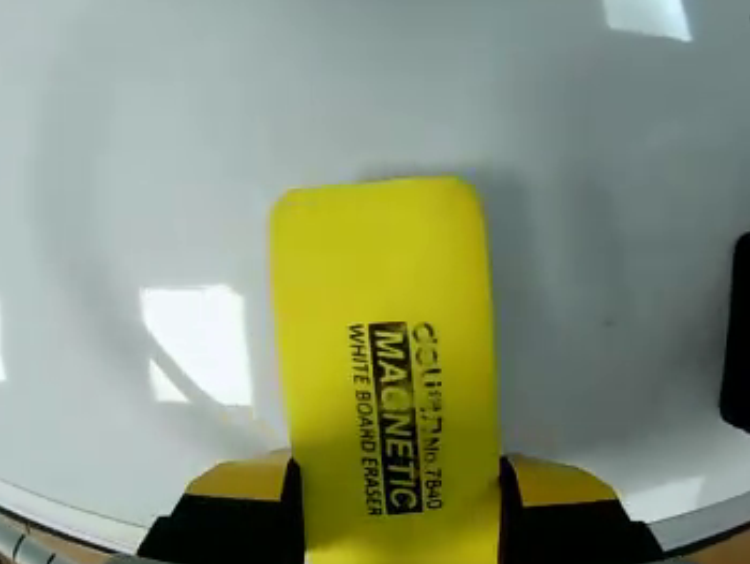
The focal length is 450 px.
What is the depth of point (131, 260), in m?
0.13
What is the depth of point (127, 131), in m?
0.13
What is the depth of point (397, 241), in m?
0.10
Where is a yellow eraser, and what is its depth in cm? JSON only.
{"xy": [378, 262], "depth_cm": 9.6}
